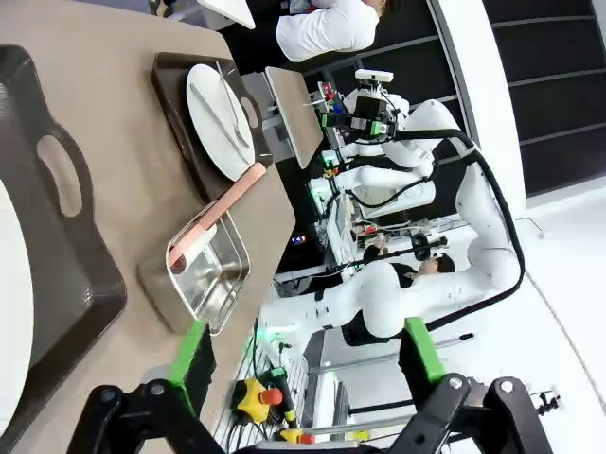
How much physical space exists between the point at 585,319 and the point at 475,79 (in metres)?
2.80

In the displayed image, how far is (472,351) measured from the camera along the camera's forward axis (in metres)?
2.59

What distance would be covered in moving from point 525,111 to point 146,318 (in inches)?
173.12

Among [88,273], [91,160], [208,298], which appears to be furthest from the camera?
[208,298]

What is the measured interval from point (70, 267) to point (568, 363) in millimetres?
3030

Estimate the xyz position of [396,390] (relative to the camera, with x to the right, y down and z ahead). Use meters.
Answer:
(0.773, 1.297, 2.548)

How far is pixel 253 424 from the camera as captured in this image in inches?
28.87

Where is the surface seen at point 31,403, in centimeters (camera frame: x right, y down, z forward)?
(-20.2, 12.8, 17.5)

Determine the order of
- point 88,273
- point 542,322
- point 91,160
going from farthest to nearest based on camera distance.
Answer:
point 542,322, point 91,160, point 88,273

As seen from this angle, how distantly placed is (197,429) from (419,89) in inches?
173.24

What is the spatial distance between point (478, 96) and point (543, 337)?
2.71 metres

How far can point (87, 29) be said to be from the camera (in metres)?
0.34

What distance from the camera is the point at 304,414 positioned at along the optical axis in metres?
1.05

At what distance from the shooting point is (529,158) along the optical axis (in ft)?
11.68

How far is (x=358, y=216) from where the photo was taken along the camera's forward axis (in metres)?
3.19

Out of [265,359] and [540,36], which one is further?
[540,36]

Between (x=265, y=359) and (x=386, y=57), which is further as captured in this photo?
(x=386, y=57)

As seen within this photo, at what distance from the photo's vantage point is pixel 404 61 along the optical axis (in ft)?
12.14

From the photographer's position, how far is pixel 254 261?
2.237 ft

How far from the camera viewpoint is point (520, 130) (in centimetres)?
345.0

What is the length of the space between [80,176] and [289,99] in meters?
1.83

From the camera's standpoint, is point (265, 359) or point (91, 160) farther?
point (265, 359)

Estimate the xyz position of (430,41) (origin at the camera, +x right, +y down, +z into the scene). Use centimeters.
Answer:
(154.7, -230.7, 350.4)
